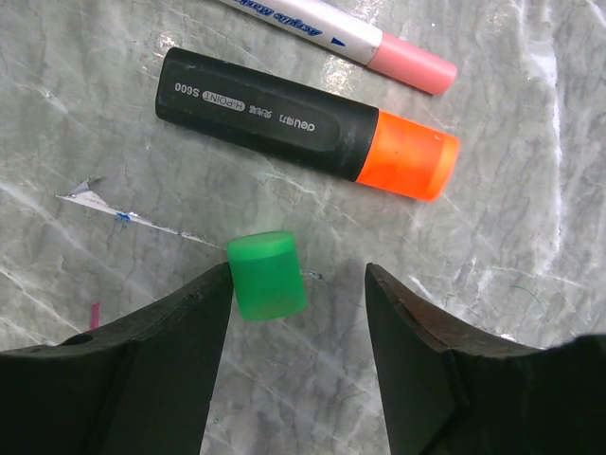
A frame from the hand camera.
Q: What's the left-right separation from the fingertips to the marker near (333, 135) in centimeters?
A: 1.3 centimetres right or so.
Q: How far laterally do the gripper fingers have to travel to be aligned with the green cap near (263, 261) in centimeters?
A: About 1.2 centimetres left.
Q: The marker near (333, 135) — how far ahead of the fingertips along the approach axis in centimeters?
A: Looks like 2.3 centimetres.
